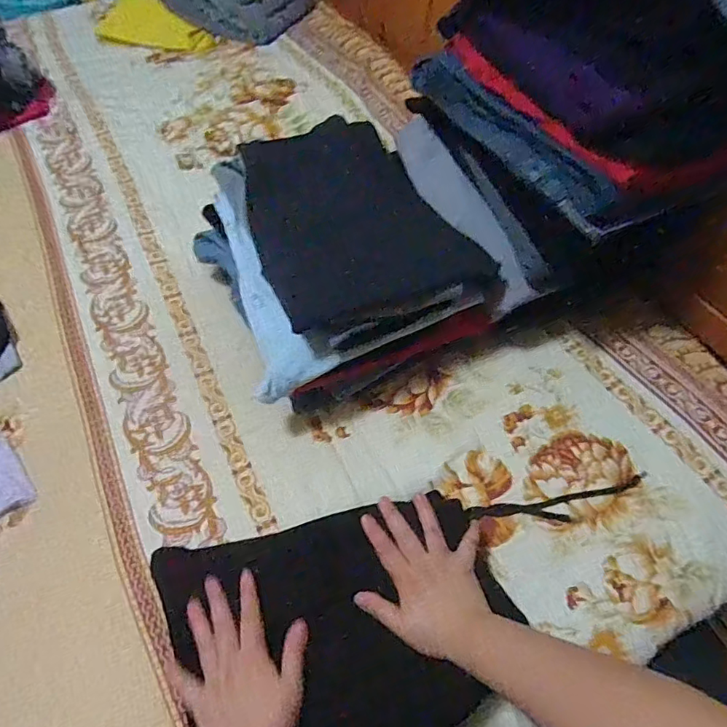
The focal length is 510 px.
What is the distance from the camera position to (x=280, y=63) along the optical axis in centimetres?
112.1

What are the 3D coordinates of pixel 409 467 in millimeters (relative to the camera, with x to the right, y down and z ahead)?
(56, 127, 624)

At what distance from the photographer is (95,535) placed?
0.560 meters

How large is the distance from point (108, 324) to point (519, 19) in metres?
0.642

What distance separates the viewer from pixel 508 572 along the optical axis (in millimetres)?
554

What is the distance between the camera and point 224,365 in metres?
0.698

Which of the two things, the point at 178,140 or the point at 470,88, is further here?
the point at 178,140

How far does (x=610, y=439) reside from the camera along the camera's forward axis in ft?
2.048

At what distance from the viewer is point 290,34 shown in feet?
3.973

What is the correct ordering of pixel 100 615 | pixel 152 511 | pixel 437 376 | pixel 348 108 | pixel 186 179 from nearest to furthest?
pixel 100 615, pixel 152 511, pixel 437 376, pixel 186 179, pixel 348 108

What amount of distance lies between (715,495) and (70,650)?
70.5 cm

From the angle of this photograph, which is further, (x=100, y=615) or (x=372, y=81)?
(x=372, y=81)

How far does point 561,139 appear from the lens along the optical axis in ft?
1.805

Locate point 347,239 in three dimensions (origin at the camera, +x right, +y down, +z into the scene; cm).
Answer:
(-2.1, -16.1, 66.1)

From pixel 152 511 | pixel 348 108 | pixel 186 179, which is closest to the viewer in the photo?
pixel 152 511

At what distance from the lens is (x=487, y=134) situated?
0.620 metres

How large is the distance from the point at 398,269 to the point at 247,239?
0.646 feet

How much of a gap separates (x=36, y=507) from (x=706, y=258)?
0.897 meters

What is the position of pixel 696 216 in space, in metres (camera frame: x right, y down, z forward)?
(0.441, -0.194, 0.675)

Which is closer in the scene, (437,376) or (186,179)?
(437,376)

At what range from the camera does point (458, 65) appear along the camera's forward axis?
62.5 cm

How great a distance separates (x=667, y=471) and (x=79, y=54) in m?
1.410

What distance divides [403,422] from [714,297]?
1.503 ft
